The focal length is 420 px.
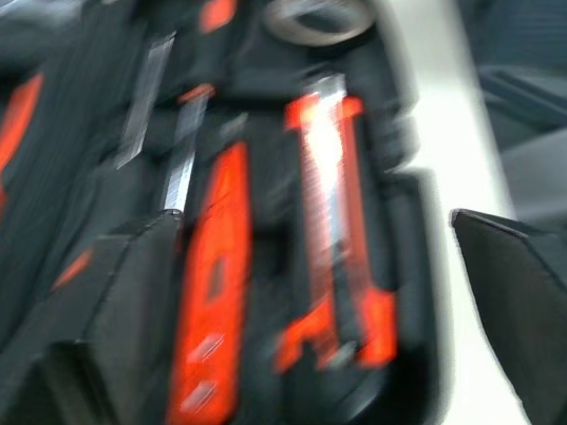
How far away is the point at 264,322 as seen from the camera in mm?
136

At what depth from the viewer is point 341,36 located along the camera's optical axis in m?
0.216

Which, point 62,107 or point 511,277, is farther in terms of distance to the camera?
point 62,107

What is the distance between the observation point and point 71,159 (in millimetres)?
159

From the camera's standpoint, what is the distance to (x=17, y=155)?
159 mm

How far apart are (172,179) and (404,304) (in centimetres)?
9.7

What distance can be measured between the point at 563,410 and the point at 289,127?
5.51 inches

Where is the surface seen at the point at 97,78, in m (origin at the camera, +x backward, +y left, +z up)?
(-0.182, 0.082, 0.059)

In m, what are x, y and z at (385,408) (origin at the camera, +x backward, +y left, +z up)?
(-0.127, -0.031, -0.059)

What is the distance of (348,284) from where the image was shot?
14.3 centimetres

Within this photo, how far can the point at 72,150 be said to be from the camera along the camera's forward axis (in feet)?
0.527

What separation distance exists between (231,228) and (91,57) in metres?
0.111

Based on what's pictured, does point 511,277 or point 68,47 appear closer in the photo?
point 511,277

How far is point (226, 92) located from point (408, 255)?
110 mm

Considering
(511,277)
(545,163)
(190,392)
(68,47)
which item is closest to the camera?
(511,277)

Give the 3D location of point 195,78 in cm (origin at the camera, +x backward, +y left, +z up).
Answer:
(-19.3, 4.1, 6.3)

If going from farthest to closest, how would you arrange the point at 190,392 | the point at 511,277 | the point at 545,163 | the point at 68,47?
the point at 545,163 > the point at 68,47 > the point at 190,392 > the point at 511,277

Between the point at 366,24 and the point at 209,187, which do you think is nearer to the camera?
the point at 209,187

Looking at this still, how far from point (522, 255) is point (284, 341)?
7.9cm

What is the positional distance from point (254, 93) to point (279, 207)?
0.066 meters

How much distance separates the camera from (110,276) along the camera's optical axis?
6.7 cm

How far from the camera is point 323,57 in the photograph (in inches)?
8.16

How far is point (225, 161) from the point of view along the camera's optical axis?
168 millimetres
